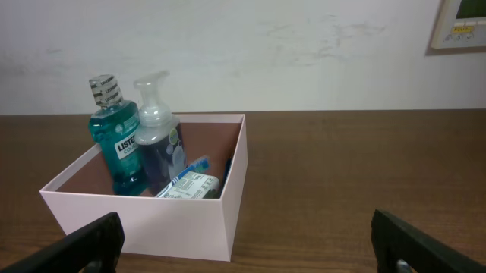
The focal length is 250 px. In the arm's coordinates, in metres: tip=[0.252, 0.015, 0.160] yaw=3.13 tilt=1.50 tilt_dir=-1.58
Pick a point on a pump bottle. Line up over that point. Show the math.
Pump bottle: pixel (158, 144)
Spot straight below the gripper: below the image
Gap right in the image ~ -0.118 m
Gap up in the image ~ 0.216 m
Image right, in the arm's axes = (cos(yaw), sin(yaw)) = (cos(3.13), sin(3.13)) = (-1.000, 0.012)
Image up, in the arm's axes = (-sin(yaw), cos(yaw)) = (-0.012, -1.000)
Move = gap right * image right + gap up * image up = -0.118 * (-1.000, 0.012) + 0.216 * (-0.012, -1.000) = (0.115, -0.217) m
Goal = tip + move = (0.252, 0.015) + (0.115, -0.217) = (0.367, -0.202) m
Distance to move = sqrt(0.115**2 + (-0.217)**2) = 0.246 m
Lined up already (within 0.02 m)? 0.246 >= 0.02, so no
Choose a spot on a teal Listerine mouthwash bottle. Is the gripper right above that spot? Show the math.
Teal Listerine mouthwash bottle: pixel (118, 148)
Spot straight below the gripper: below the image
Gap right in the image ~ -0.168 m
Gap up in the image ~ 0.206 m
Image right, in the arm's axes = (cos(yaw), sin(yaw)) = (cos(3.13), sin(3.13)) = (-1.000, 0.012)
Image up, in the arm's axes = (-sin(yaw), cos(yaw)) = (-0.012, -1.000)
Move = gap right * image right + gap up * image up = -0.168 * (-1.000, 0.012) + 0.206 * (-0.012, -1.000) = (0.166, -0.208) m
Goal = tip + move = (0.252, 0.015) + (0.166, -0.208) = (0.418, -0.193) m
Distance to move = sqrt(0.166**2 + (-0.208)**2) = 0.266 m
Lined up (within 0.02 m)? 0.266 >= 0.02, so no
